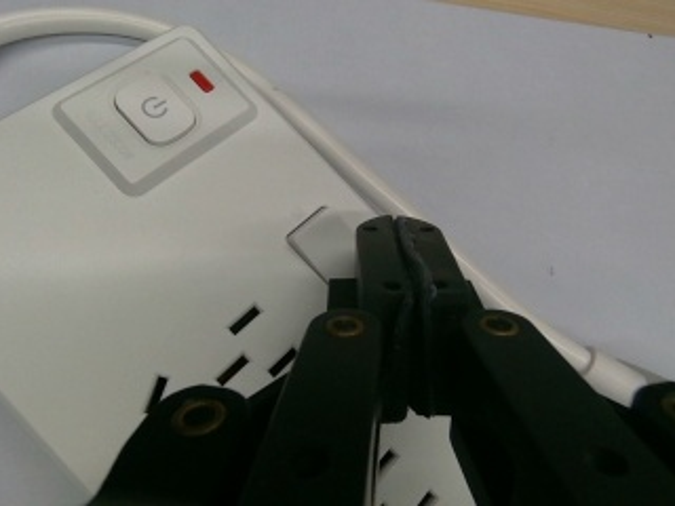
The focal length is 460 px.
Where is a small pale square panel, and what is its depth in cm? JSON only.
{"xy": [323, 239], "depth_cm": 11.1}
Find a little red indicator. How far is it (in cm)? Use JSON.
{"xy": [201, 81], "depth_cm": 11.4}
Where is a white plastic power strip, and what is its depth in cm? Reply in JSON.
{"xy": [74, 262], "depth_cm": 9.6}
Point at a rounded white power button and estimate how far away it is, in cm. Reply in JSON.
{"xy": [157, 108], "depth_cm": 10.8}
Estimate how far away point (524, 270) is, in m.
0.15
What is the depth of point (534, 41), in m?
0.19
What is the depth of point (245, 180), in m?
0.11
